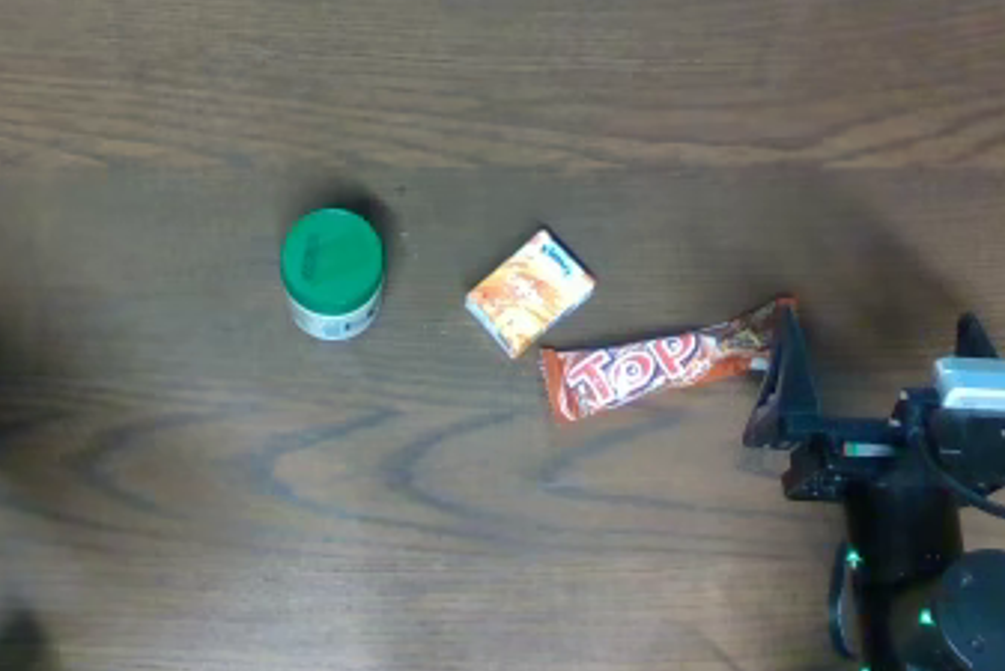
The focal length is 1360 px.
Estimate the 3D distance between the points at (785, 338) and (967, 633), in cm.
19.7
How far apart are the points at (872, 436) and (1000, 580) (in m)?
0.11
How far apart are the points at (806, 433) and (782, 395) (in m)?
0.03
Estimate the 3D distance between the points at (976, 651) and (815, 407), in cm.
14.9
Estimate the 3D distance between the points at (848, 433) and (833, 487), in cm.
4.5
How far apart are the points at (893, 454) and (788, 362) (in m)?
0.07
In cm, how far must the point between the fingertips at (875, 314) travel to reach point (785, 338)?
5.8
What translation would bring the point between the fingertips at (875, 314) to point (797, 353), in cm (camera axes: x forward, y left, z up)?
-3.4, 5.4, -1.9
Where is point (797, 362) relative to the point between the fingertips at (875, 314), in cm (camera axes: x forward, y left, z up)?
-3.8, 5.6, -2.3
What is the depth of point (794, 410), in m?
0.70
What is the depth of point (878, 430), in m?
0.69
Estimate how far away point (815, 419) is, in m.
0.70
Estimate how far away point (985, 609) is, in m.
0.59
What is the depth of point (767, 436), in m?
0.72
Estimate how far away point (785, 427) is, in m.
0.70
